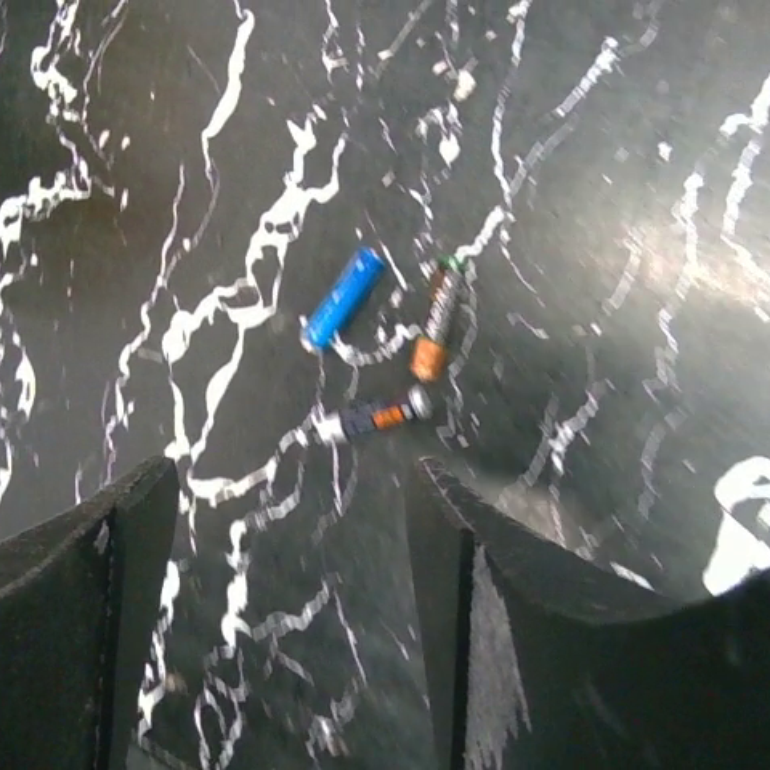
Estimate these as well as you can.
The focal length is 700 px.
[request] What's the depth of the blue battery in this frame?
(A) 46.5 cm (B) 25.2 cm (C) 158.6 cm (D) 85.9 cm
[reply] B
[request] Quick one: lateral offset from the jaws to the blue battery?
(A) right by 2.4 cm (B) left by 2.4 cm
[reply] A
